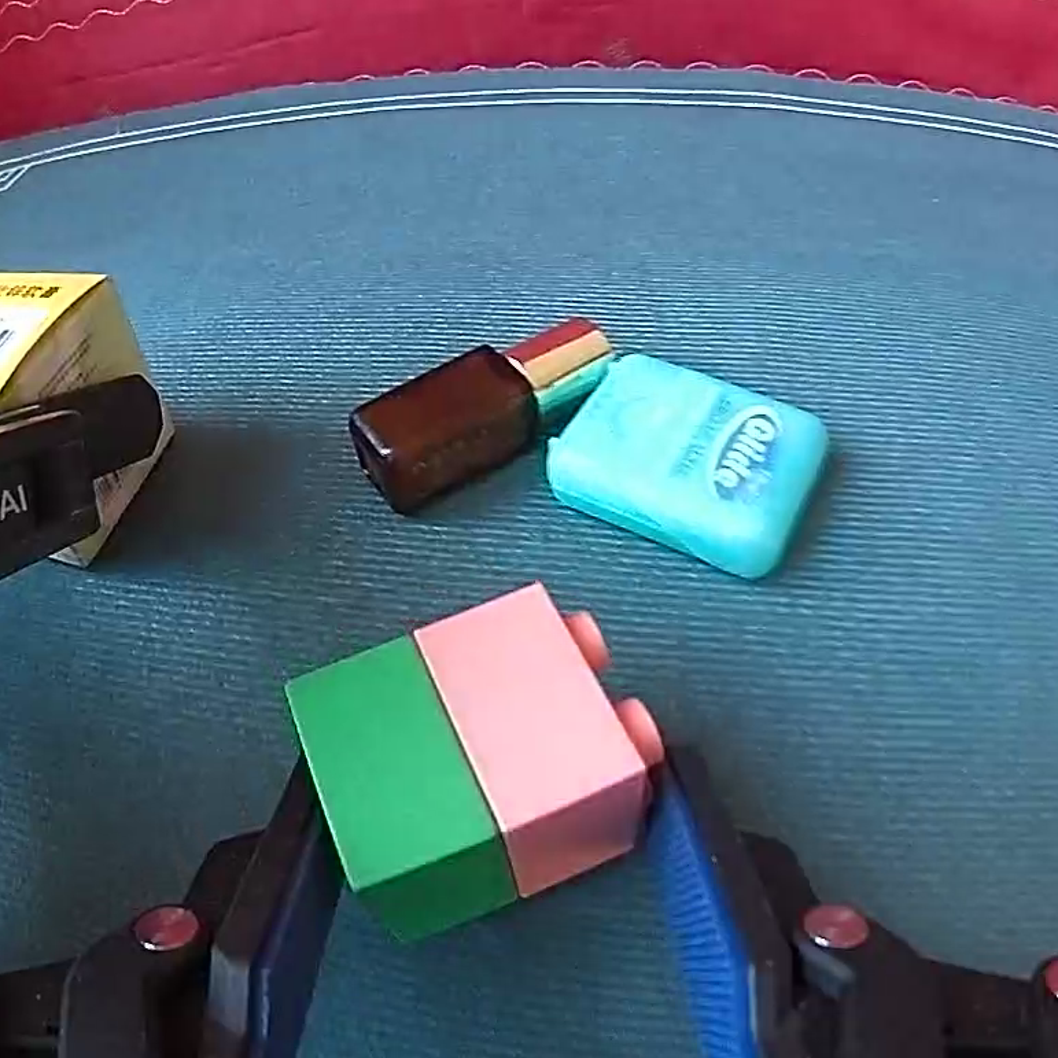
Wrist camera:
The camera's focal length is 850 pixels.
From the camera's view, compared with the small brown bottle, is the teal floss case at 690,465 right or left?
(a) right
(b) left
a
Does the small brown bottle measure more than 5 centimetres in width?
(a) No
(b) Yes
a
